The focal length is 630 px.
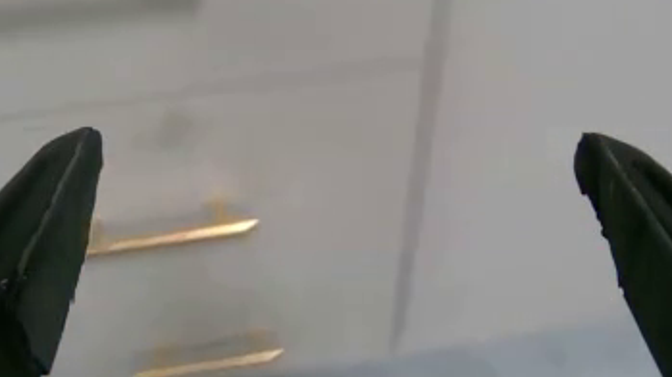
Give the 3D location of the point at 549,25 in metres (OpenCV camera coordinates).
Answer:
(0.148, -0.114, 0.444)

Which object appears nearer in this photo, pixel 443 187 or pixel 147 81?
pixel 147 81

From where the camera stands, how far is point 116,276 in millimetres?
545

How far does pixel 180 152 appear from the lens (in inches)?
17.60

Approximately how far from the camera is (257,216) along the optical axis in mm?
528

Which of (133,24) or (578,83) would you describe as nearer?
(133,24)

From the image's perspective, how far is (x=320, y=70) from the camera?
0.422 m

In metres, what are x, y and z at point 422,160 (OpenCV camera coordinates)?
(0.070, -0.024, 0.522)

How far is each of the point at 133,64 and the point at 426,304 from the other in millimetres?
442

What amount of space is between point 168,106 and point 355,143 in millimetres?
146

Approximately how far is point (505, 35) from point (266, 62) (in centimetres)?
16.8

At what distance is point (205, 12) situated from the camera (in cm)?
36.7

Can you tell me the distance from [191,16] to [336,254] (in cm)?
28.8

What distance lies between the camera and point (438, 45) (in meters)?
0.433

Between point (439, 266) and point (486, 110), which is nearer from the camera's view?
point (486, 110)

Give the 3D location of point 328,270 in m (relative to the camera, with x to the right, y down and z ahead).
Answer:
(-0.009, 0.078, 0.610)

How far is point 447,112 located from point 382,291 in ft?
0.792

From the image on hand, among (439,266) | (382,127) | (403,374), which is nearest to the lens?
(382,127)

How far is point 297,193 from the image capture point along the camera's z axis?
511mm

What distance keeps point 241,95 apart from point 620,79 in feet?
0.982

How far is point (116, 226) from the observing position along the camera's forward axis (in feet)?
1.620

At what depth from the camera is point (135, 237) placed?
1.668ft

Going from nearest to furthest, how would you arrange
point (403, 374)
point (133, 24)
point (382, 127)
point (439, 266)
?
point (133, 24)
point (382, 127)
point (439, 266)
point (403, 374)
